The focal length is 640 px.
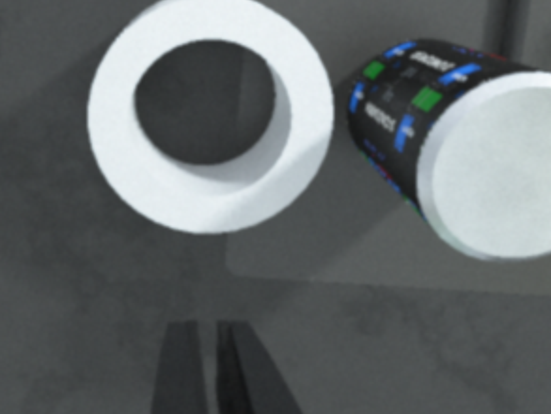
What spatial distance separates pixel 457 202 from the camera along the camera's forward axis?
0.844 ft

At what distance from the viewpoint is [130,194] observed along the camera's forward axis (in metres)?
0.301

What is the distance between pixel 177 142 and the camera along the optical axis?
344 mm

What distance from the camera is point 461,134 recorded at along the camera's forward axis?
247mm

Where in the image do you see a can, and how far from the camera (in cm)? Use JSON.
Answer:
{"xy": [488, 147], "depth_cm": 25.1}
